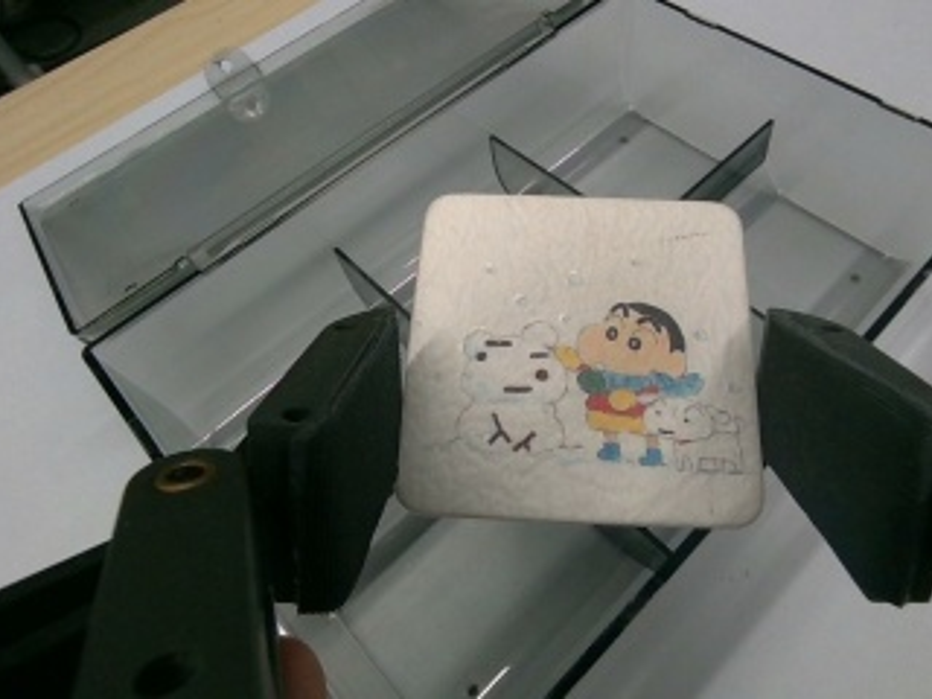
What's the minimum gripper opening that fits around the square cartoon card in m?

0.052 m

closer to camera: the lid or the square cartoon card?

the square cartoon card

